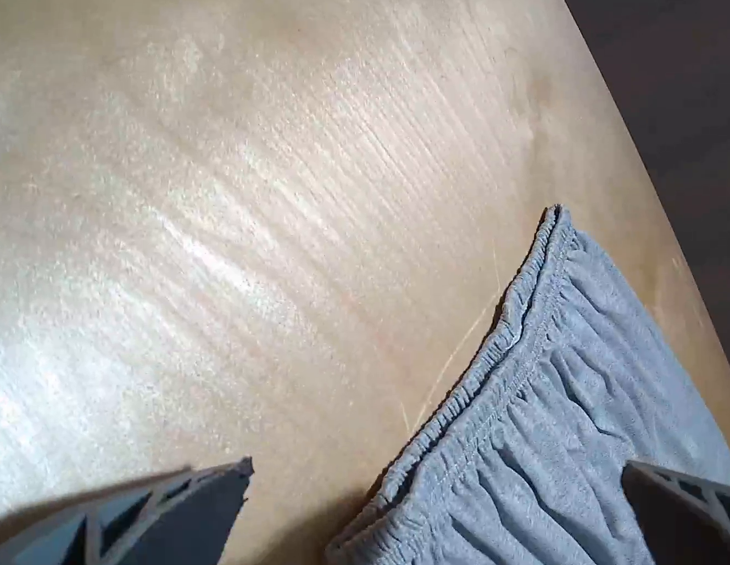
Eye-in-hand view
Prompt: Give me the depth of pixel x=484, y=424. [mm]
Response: Around 222 millimetres.

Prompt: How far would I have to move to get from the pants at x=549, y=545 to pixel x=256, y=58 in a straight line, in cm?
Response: Around 23.5 centimetres.

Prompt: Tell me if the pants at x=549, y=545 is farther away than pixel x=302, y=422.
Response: Yes.

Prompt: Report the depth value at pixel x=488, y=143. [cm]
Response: Around 30.2 centimetres.

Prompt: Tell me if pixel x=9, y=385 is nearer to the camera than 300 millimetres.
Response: Yes.

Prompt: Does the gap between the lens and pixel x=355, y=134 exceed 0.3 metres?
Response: No.

